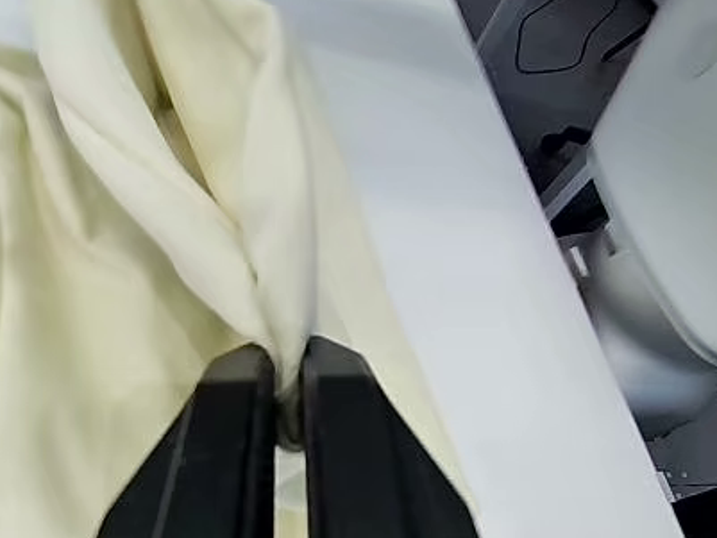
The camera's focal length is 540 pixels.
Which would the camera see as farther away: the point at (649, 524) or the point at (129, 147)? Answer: the point at (649, 524)
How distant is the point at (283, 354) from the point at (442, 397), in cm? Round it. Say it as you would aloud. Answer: fourteen centimetres
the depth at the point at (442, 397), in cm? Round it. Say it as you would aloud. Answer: twenty-one centimetres
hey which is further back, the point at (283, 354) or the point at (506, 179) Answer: the point at (506, 179)
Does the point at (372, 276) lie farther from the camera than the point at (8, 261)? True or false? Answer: true
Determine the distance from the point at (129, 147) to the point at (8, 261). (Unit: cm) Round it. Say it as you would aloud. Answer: nine centimetres
